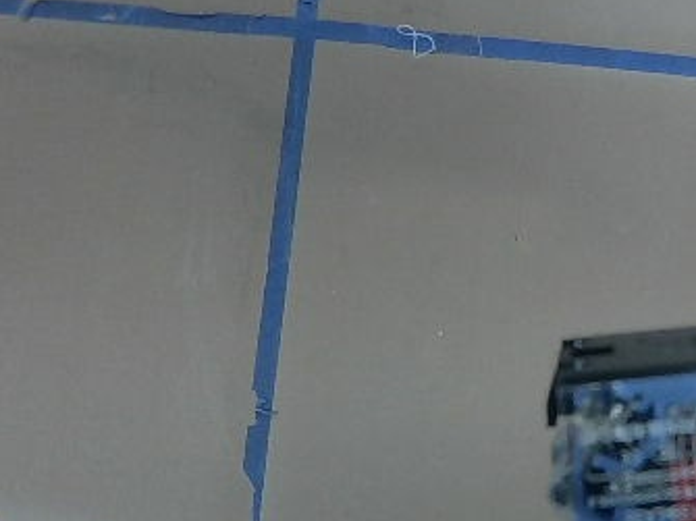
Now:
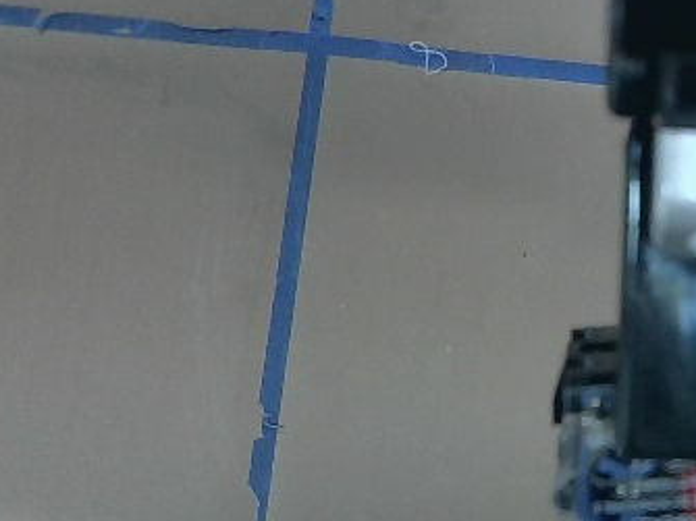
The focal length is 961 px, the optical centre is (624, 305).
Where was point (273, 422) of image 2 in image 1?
[266, 408]
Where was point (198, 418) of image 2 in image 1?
[192, 405]
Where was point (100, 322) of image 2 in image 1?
[92, 311]
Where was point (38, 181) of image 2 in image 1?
[26, 170]
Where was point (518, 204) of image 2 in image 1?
[508, 187]
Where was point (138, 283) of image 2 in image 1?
[128, 271]
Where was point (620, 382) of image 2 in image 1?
moved
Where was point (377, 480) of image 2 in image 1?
[371, 465]
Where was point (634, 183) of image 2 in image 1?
moved
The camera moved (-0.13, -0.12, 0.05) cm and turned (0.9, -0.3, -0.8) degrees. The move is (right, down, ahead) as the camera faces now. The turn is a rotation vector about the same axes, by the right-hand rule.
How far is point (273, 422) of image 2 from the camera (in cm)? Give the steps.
Same point in image 1: (266, 408)
Lens distortion: small
Without the rotation = (266, 408) rotated by (-0.9, 0.3, 0.8) degrees = (270, 418)
Shift in y = 418 − 422 = -4 px, too small to triangulate
Depth ≈ 44.2 cm
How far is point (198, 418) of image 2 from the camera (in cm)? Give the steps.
Same point in image 1: (192, 405)
Lens distortion: small
Without the rotation = (192, 405) rotated by (-0.9, 0.3, 0.8) degrees = (196, 414)
Shift in y = 414 − 418 = -4 px, too small to triangulate
Depth ≈ 44.1 cm
